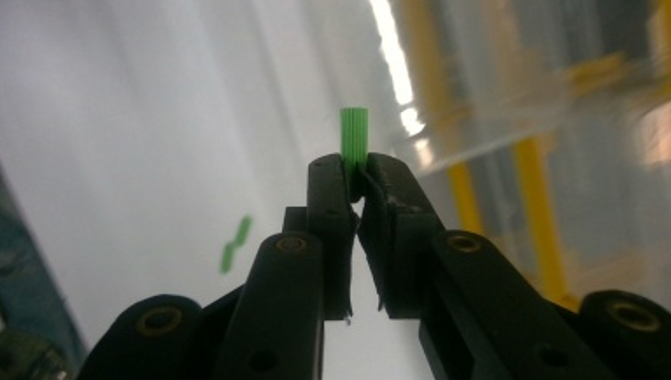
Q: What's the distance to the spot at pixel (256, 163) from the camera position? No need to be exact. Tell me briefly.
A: Close to 314 mm.
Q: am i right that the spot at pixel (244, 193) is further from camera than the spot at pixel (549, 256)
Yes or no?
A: yes
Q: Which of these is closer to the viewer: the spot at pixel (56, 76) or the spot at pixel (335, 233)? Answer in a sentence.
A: The spot at pixel (335, 233) is nearer the lens.
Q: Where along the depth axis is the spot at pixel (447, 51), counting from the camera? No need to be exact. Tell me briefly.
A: Close to 285 mm.
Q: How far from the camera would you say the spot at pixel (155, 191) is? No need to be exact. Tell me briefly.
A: Close to 306 mm.
